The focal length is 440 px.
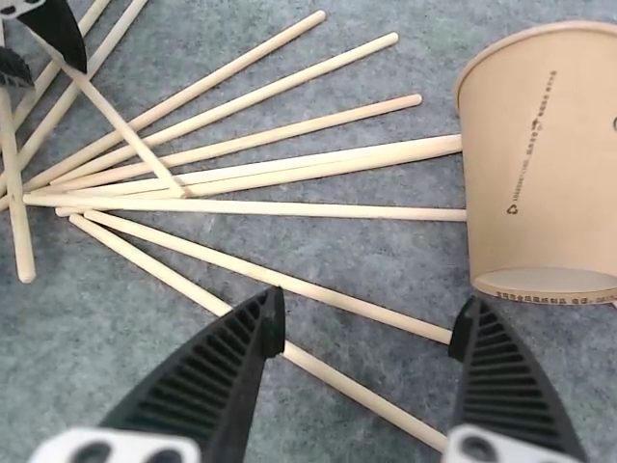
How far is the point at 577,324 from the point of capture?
170 mm

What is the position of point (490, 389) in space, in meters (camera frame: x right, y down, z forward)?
(0.040, 0.035, 0.095)

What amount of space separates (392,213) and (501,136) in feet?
0.17

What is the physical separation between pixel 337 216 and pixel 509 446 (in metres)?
0.12

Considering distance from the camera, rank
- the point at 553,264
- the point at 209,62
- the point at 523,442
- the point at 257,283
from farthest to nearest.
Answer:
the point at 209,62
the point at 257,283
the point at 553,264
the point at 523,442

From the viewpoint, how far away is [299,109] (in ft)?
0.71

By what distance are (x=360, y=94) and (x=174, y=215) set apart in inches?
4.31

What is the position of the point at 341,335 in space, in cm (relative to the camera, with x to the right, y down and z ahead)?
(1.4, 4.1, 16.6)

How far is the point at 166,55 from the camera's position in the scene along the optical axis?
0.757ft

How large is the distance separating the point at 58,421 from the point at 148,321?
0.04 meters

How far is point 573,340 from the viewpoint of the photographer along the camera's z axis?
0.548 ft

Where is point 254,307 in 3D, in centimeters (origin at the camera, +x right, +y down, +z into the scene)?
(-1.4, 2.2, 12.0)

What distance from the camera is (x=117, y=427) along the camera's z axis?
77 mm

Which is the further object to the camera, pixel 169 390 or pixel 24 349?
pixel 24 349

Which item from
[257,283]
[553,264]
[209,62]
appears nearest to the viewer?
[553,264]

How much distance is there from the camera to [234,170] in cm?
19.4

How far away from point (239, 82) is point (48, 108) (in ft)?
0.30

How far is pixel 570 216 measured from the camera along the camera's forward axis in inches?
5.14

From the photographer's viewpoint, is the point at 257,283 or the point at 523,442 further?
the point at 257,283

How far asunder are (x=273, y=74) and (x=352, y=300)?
0.13 metres

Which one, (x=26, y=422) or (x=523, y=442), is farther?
(x=26, y=422)

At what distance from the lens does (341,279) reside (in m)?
0.18

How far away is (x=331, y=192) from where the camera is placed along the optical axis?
0.638 ft
